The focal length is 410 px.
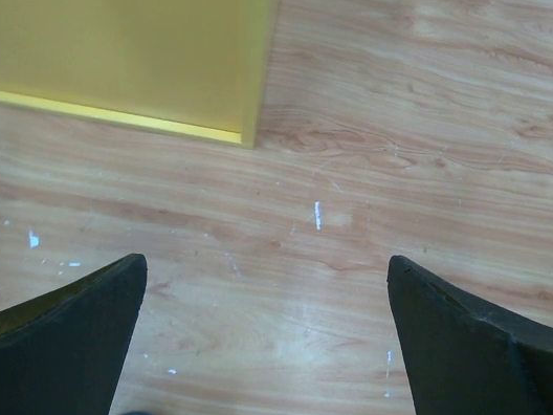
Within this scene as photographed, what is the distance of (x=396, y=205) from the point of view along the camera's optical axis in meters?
0.389

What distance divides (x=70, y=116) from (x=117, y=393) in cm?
24.8

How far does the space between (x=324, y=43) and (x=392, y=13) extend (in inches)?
3.33

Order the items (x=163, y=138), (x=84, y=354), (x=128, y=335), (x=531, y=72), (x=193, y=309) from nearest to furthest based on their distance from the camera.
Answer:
(x=84, y=354), (x=128, y=335), (x=193, y=309), (x=163, y=138), (x=531, y=72)

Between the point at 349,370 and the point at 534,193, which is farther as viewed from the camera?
the point at 534,193

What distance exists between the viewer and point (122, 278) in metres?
0.130

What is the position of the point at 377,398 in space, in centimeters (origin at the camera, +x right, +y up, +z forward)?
(8.9, -16.9, 35.4)

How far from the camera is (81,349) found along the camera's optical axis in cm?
10.4

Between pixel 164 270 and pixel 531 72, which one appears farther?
pixel 531 72

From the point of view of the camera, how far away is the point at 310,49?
1.355 feet

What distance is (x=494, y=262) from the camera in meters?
0.387

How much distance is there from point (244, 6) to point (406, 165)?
25.5cm

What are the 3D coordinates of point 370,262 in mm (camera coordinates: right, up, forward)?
(87, -51, 377)

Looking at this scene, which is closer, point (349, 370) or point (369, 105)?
point (349, 370)

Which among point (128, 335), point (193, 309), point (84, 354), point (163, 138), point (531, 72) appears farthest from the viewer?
point (531, 72)

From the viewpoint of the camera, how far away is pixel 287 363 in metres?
0.354

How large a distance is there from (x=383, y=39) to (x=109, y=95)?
0.906 feet

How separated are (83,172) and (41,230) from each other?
2.43 inches

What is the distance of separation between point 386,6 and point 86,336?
44.0cm

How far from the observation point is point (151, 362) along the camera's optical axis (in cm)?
34.5

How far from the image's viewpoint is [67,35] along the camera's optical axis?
256mm

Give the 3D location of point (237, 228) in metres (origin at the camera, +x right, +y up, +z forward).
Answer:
(-0.036, -0.020, 0.373)

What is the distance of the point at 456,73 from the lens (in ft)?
1.385
